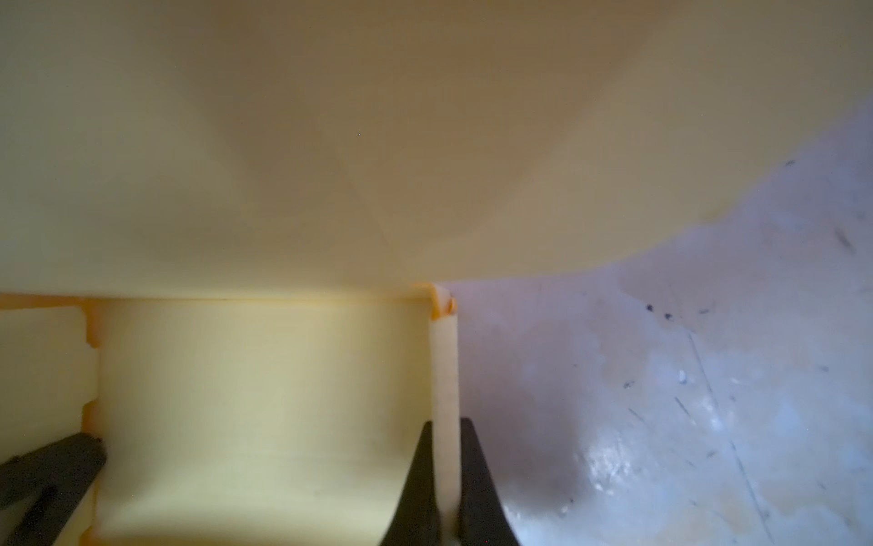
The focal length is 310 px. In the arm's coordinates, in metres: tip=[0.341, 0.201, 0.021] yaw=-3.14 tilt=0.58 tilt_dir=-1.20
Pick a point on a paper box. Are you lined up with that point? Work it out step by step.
Paper box: pixel (264, 378)
Where the gripper would land: (446, 425)
Offset right in the image ≈ -0.065 m
Offset up in the image ≈ 0.014 m
Image right, in the arm's axes = (cos(yaw), sin(yaw)) = (cos(-3.14), sin(-3.14)) = (-1.000, -0.002)
Image up, in the arm's axes = (-sin(yaw), cos(yaw)) = (0.002, -1.000)
Move = offset right × image right + offset up × image up = -0.065 × (-1.000, -0.002) + 0.014 × (0.002, -1.000) = (0.065, -0.014) m
Goal = tip + move = (0.341, 0.201) + (0.065, -0.014) = (0.406, 0.187) m
Length of the move = √(0.065² + (-0.014)²) = 0.066 m
Lined up (within 0.02 m)? 0.066 ≥ 0.02, so no
